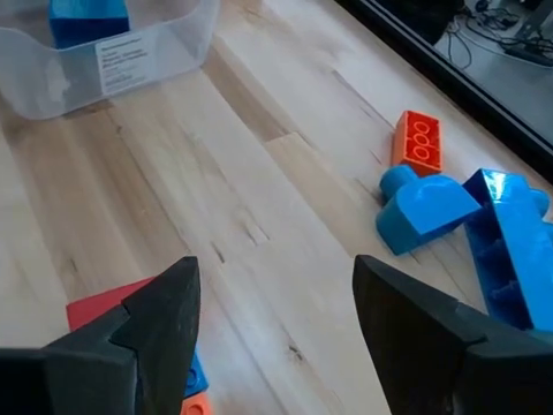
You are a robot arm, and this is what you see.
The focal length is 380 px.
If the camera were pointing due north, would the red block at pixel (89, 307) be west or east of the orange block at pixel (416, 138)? West
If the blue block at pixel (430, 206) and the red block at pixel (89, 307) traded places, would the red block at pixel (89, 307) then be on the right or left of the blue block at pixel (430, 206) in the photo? Right
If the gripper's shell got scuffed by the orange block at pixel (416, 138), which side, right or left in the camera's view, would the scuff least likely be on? Left
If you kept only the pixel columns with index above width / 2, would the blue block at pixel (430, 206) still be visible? Yes
